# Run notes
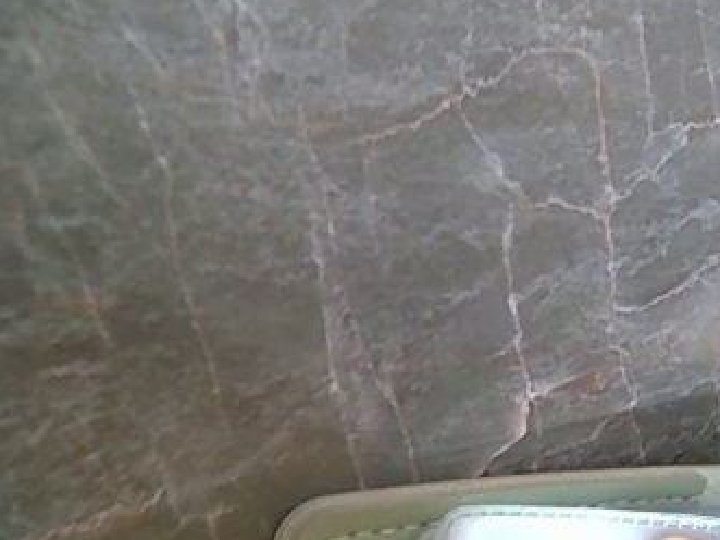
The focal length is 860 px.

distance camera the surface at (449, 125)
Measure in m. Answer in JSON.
{"value_m": 0.080}
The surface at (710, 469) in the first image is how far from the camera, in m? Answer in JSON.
{"value_m": 0.108}
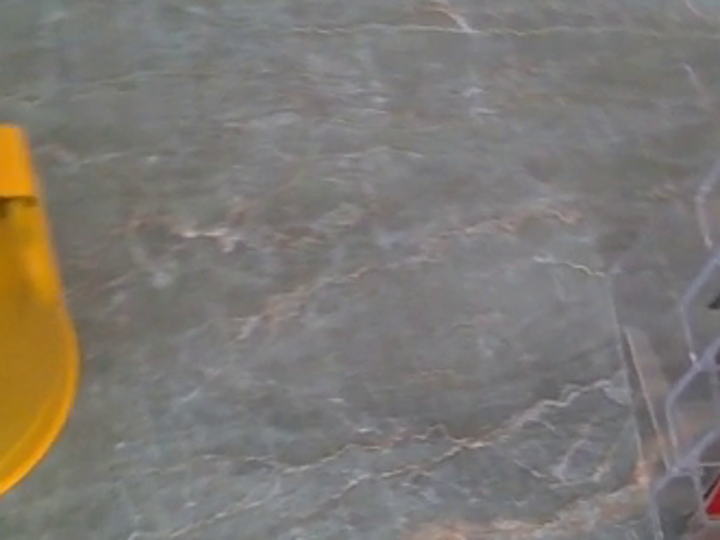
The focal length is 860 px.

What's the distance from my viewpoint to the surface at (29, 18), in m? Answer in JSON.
{"value_m": 0.329}
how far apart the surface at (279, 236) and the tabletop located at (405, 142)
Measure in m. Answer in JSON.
{"value_m": 0.063}
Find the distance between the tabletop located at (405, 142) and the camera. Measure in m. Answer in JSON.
{"value_m": 0.326}
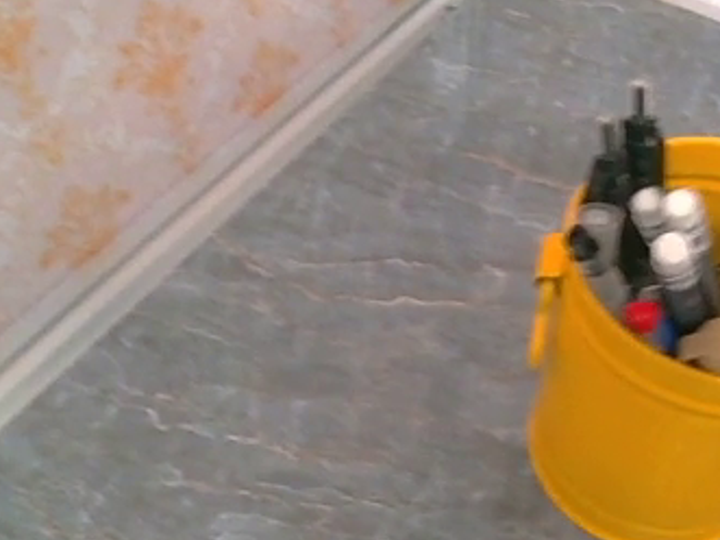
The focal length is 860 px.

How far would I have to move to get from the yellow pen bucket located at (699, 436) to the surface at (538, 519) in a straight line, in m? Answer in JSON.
{"value_m": 0.092}
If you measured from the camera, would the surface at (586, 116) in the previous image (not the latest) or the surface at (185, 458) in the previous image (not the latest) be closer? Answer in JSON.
{"value": "surface at (185, 458) in the previous image (not the latest)"}
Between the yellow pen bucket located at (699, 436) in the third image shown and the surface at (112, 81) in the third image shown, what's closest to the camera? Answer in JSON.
{"value": "yellow pen bucket located at (699, 436) in the third image shown"}
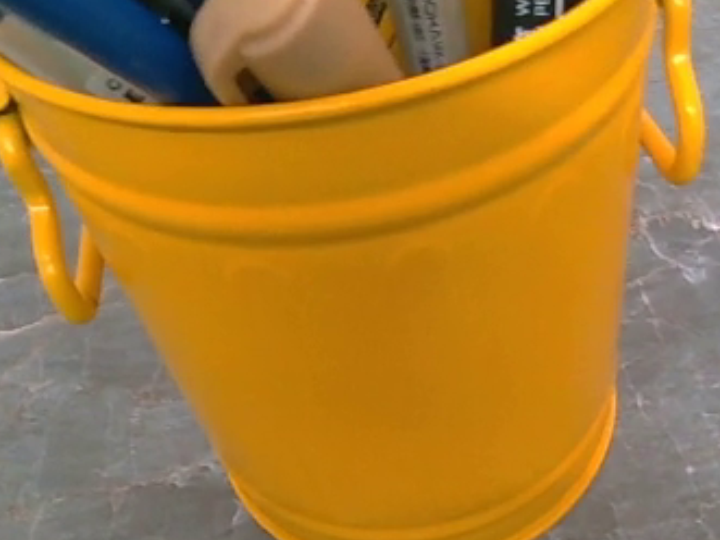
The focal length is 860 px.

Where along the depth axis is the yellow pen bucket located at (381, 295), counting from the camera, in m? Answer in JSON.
{"value_m": 0.108}
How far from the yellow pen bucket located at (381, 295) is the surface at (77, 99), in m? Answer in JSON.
{"value_m": 0.041}
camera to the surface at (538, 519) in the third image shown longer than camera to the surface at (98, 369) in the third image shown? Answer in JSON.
{"value": false}
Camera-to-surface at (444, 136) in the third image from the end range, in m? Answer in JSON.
{"value_m": 0.329}
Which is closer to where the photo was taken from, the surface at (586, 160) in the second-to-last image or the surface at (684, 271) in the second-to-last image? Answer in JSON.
{"value": "surface at (684, 271) in the second-to-last image"}
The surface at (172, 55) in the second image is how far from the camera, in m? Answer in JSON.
{"value_m": 0.330}
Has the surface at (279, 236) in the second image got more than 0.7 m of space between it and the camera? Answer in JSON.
{"value": false}
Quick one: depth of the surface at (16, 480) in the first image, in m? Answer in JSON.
{"value_m": 0.067}
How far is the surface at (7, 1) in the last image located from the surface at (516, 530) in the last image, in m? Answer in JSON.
{"value_m": 0.132}
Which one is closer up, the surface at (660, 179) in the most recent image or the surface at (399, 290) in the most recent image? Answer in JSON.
{"value": "surface at (399, 290) in the most recent image"}
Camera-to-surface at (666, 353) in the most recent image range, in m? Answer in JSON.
{"value_m": 0.195}
